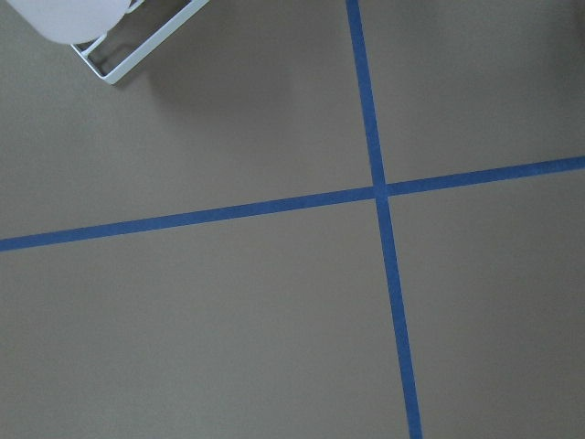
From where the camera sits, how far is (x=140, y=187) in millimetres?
345

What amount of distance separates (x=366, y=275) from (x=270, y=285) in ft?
0.25

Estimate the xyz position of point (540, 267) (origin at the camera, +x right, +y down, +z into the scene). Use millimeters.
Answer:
(191, 35, 328)

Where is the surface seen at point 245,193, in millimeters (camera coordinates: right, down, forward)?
(-38, -23, 341)

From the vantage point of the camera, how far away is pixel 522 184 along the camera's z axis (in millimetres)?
329

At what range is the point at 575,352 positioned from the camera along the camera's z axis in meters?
0.33

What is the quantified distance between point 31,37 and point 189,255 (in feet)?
0.74

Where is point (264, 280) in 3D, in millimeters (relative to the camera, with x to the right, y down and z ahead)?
(-23, 47, 339)

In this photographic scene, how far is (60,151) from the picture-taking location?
1.144 feet

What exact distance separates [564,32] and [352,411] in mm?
338

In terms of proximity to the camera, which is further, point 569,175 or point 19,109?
point 19,109

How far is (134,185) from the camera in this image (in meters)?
0.34

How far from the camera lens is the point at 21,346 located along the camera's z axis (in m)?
0.35

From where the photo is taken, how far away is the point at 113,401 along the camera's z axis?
346 millimetres

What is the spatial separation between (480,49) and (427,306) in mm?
205

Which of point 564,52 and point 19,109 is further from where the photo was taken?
point 19,109

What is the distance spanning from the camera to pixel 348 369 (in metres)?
0.34

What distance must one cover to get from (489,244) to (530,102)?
0.375 ft

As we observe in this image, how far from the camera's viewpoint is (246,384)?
1.115 ft

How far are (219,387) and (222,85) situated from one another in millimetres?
242
